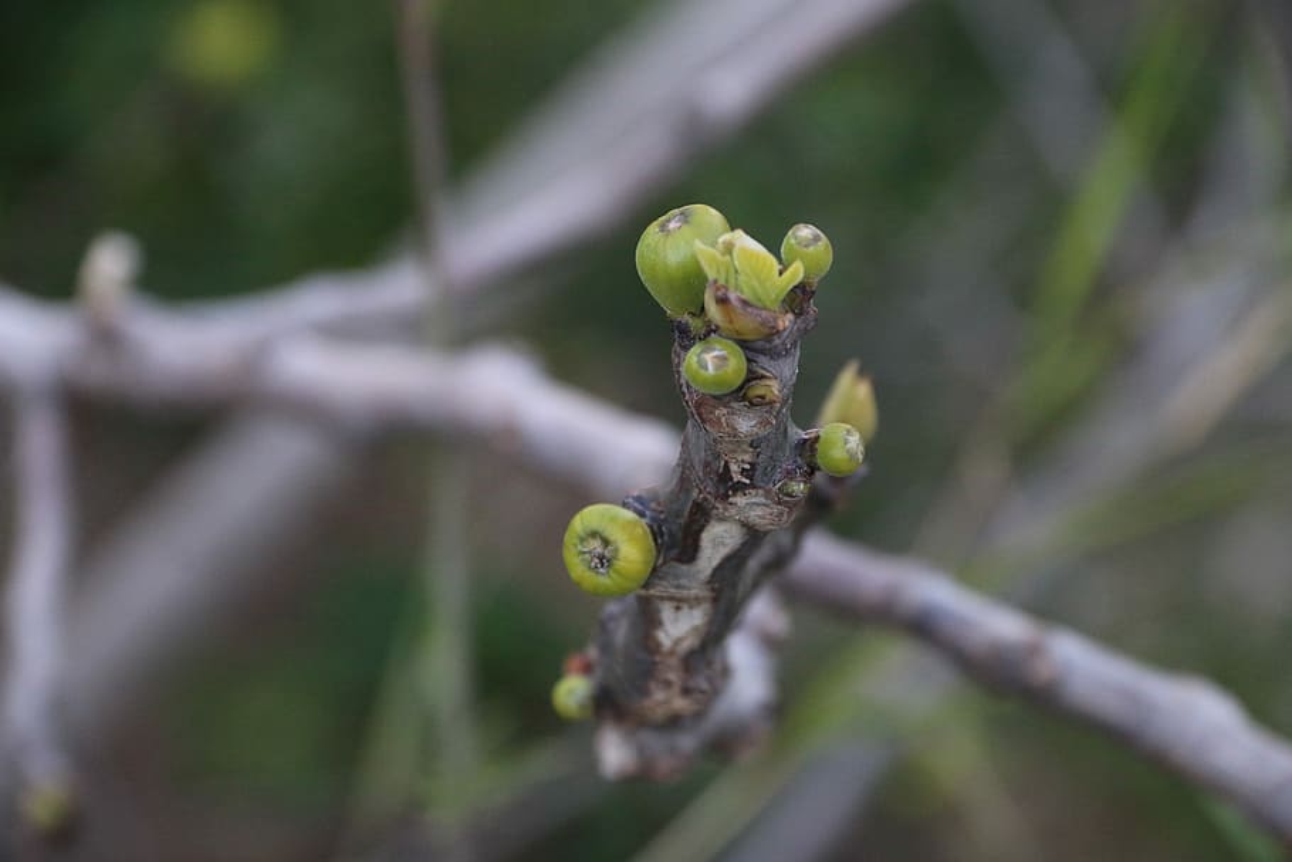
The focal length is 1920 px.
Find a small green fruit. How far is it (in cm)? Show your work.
Location: (677, 256)
Edges: (665, 310), (693, 203)
Span in pixels = sqrt((693 - 665)**2 + (310 - 203)**2) = 111 px
Actual span ~ 1.5 cm
Distance = focal length * actual span / span in pixels = 1920 * 1.5 / 111 = 25.9 cm
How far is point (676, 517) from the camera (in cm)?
29.8
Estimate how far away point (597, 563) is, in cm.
28.5
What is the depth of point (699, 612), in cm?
32.2
